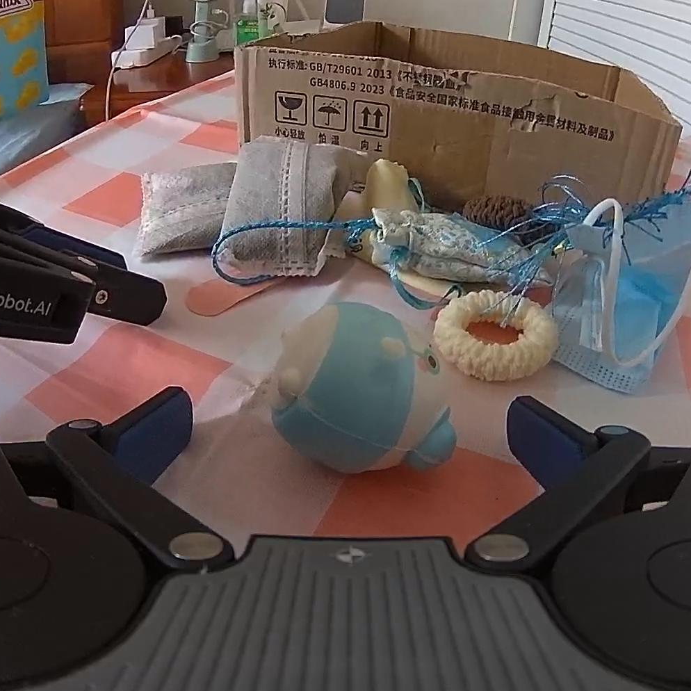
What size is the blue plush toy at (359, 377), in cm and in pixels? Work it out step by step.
Real size ≈ 4.4 cm
Edge pixels: (354, 301), (367, 471)
Size in the image = sqrt((367 - 354)^2 + (471 - 301)^2) = 170 px
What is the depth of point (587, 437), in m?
0.096
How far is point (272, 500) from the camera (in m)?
0.134
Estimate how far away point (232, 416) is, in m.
0.158
